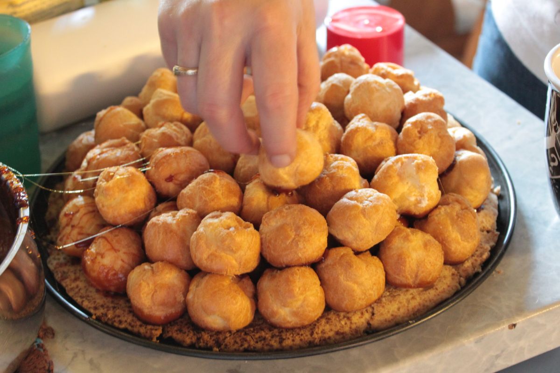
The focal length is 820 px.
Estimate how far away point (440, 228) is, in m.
0.483
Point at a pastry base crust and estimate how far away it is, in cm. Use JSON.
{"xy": [282, 337], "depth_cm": 46.0}
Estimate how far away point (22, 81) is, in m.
0.584
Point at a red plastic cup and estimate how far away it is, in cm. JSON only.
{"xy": [369, 32], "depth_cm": 70.6}
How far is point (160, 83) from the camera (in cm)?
60.7
